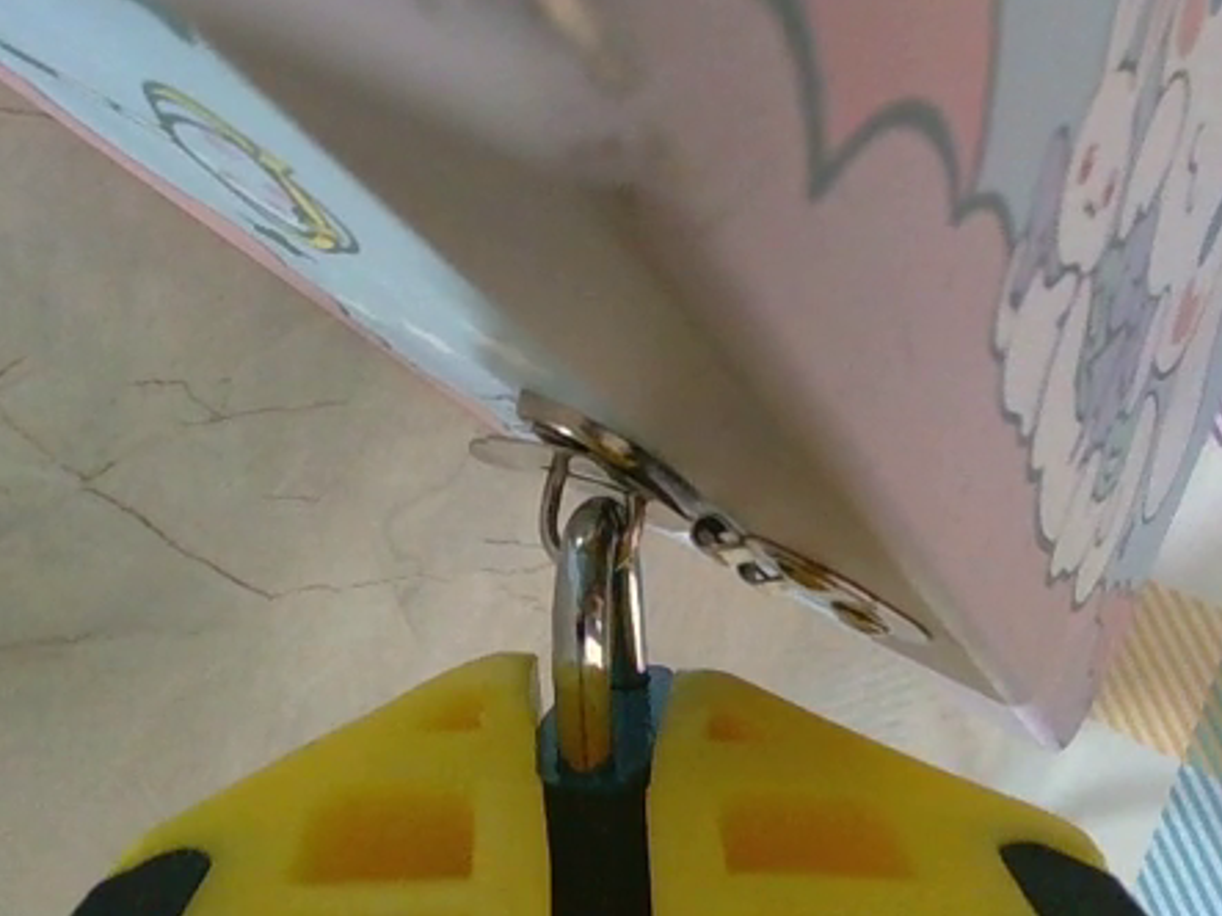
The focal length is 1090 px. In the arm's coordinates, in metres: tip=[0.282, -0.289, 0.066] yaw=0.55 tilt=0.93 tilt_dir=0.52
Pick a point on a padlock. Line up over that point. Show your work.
Padlock: at (597, 619)
Where the gripper would land: (252, 524)
Offset right in the image ~ -0.007 m (as if seen from straight overhead; perspective puts the point's pixel right of the landing spot)
Offset up in the image ~ 0.021 m (as if seen from straight overhead; perspective puts the point's pixel below the landing spot)
Image right, in the arm's axes = (cos(yaw), sin(yaw)) = (cos(0.55), sin(0.55)) = (0.853, 0.523)
Image up, in the arm's axes = (-sin(yaw), cos(yaw)) = (-0.523, 0.853)
Move = offset right * image right + offset up * image up = -0.007 * (0.853, 0.523) + 0.021 * (-0.523, 0.853) = (-0.017, 0.014) m
New position = tip + move = (0.282, -0.289) + (-0.017, 0.014) = (0.265, -0.275) m
Length of the move = sqrt((-0.017)**2 + 0.014**2) = 0.022 m
Lined up already (within 0.02 m)? 0.022 >= 0.02, so no
